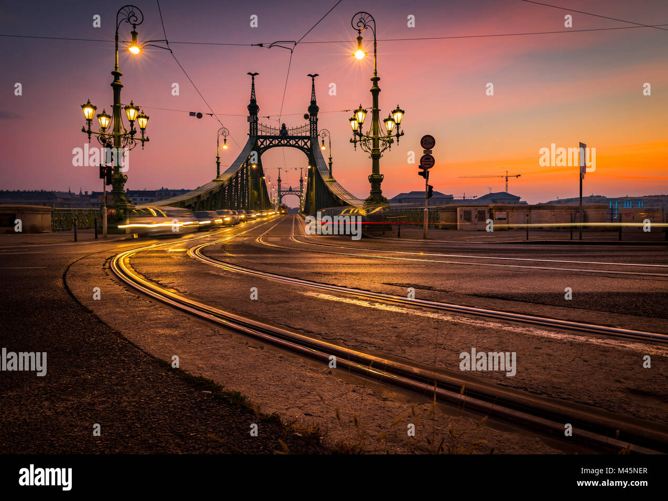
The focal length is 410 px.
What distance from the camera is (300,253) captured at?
12.9 meters

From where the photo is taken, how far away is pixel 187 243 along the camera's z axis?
17411 millimetres

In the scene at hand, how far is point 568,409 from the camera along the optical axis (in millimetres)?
2469

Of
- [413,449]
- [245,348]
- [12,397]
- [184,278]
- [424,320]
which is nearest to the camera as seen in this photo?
[413,449]

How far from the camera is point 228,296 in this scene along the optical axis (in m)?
6.26

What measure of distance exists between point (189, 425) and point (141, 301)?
421cm

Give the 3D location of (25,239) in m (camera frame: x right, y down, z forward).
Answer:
(-13.85, -0.50, 18.40)

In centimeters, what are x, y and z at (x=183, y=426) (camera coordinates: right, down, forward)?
(-82, 96, 224)

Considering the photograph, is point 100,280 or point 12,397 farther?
point 100,280

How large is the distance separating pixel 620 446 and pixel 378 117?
19.7m

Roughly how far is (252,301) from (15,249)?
12266 millimetres

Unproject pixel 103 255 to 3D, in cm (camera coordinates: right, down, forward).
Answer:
(-687, 15, 1223)

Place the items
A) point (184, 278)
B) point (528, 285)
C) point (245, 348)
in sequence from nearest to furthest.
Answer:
point (245, 348) → point (528, 285) → point (184, 278)

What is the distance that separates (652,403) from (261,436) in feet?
7.91

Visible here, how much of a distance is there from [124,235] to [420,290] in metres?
19.4

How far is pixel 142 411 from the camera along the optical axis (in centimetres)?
244

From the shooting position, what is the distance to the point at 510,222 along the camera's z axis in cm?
2829

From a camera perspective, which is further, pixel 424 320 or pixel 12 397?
pixel 424 320

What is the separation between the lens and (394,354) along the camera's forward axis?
3536 millimetres

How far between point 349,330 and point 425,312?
49.0 inches

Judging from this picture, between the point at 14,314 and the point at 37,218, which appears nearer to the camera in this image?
the point at 14,314

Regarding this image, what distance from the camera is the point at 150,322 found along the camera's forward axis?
4.76 m

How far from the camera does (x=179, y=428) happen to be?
2.21 m
